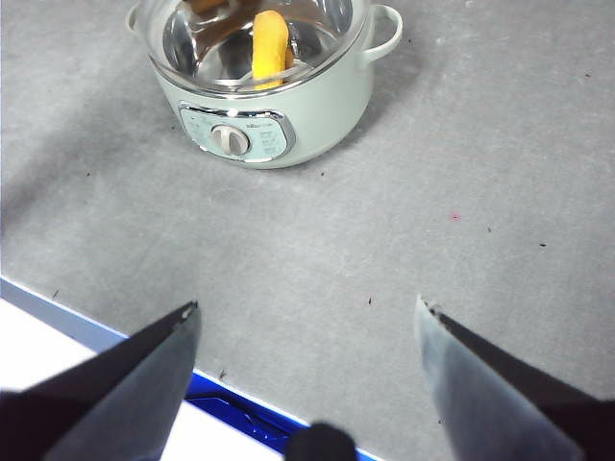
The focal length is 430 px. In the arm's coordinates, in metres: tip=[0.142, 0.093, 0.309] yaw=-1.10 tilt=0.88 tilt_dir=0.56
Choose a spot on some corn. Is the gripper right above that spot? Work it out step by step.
Corn: at (271, 46)
Going straight down, the gripper lands at: (345, 416)
Error right in the image ≈ -0.071 m
Error up in the image ≈ 0.382 m
Image right, in the arm's axes = (cos(yaw), sin(yaw)) = (cos(-1.10), sin(-1.10)) = (0.454, -0.891)
Image up, in the arm's axes = (-sin(yaw), cos(yaw)) = (0.891, 0.454)
Move = error right * image right + error up * image up = -0.071 * (0.454, -0.891) + 0.382 * (0.891, 0.454) = (0.308, 0.237) m
Target = tip + move = (0.142, 0.093) + (0.308, 0.237) = (0.450, 0.330) m
Distance to move = sqrt(0.308^2 + 0.237^2) = 0.389 m
Lined up (within 0.02 m)? 0.389 >= 0.02, so no
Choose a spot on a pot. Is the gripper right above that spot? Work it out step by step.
Pot: at (317, 96)
Going straight down, the gripper lands at: (345, 416)
Error right in the image ≈ -0.015 m
Error up in the image ≈ 0.276 m
Image right, in the arm's axes = (cos(yaw), sin(yaw)) = (cos(-1.10), sin(-1.10)) = (0.454, -0.891)
Image up, in the arm's axes = (-sin(yaw), cos(yaw)) = (0.891, 0.454)
Move = error right * image right + error up * image up = -0.015 * (0.454, -0.891) + 0.276 * (0.891, 0.454) = (0.239, 0.139) m
Target = tip + move = (0.142, 0.093) + (0.239, 0.139) = (0.381, 0.232) m
Distance to move = sqrt(0.239^2 + 0.139^2) = 0.276 m
Lined up (within 0.02 m)? 0.276 >= 0.02, so no
